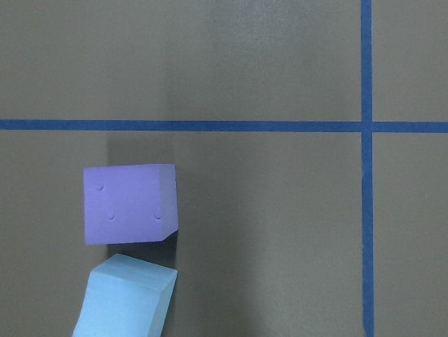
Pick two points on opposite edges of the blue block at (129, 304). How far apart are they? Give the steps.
True size ≈ 7.2 cm
Edges: (85, 292), (165, 314)
Size in the image = √((165 - 85)² + (314 - 292)²) = 83 px
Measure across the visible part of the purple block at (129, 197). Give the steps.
True size ≈ 5.9 cm
Edges: (128, 166), (132, 242)
Size in the image = √((132 - 128)² + (242 - 166)²) = 76 px
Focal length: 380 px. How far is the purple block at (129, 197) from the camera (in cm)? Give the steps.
Distance from the camera = focal length · true size / size in the image = 380 · 5.9 / 76 = 29.5 cm
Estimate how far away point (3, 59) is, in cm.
37.3
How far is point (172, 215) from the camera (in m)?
0.334
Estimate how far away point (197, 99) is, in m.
0.363
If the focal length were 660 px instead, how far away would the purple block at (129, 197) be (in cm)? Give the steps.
Distance from the camera = focal length · true size / size in the image = 660 · 5.9 / 76 = 51.2 cm
